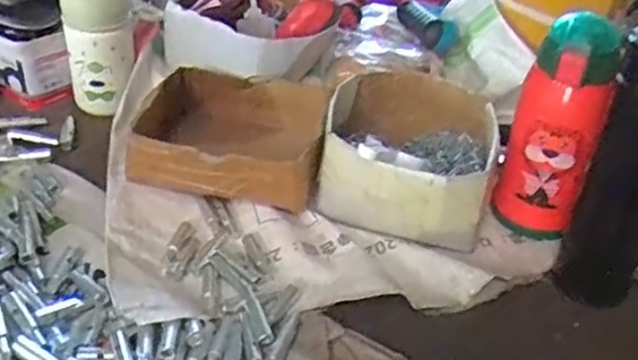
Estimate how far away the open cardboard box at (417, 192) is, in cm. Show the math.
Endpoints: (325, 133), (492, 173)
Real span ≈ 16.6 cm
Apparent span = √((492 - 325)² + (173 - 133)²) = 172 px
Focal length ≈ 660 px
Distance from the camera = focal length × real span / apparent span = 660 × 16.6 / 172 = 63.7 cm
